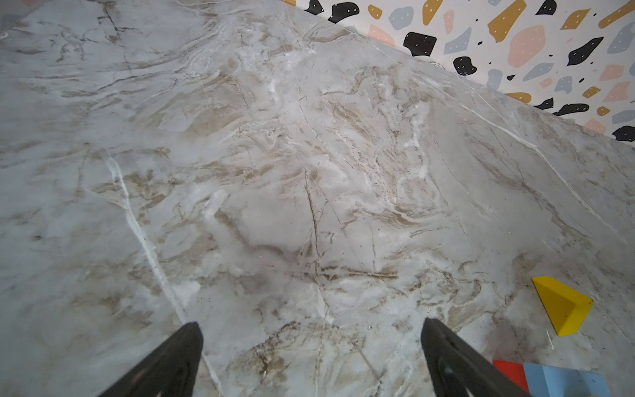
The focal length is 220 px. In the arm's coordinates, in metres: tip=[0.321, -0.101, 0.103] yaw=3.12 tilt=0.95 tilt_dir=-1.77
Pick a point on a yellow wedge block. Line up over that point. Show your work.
Yellow wedge block: pixel (567, 305)
Spot straight below the gripper: (282, 333)
Error right in the image ≈ 0.291 m
Error up in the image ≈ 0.022 m
Image right, in the arm's axes = (cos(yaw), sin(yaw)) = (cos(3.12), sin(3.12)) = (-1.000, 0.022)
Image up, in the arm's axes = (-sin(yaw), cos(yaw)) = (-0.022, -1.000)
Move = error right * image right + error up * image up = 0.291 * (-1.000, 0.022) + 0.022 * (-0.022, -1.000) = (-0.291, -0.016) m
Target = tip + move = (0.321, -0.101) + (-0.291, -0.016) = (0.030, -0.117) m
Distance to move = sqrt((-0.291)^2 + (-0.016)^2) = 0.291 m
Lined up already (within 0.02 m)? 0.291 >= 0.02, so no
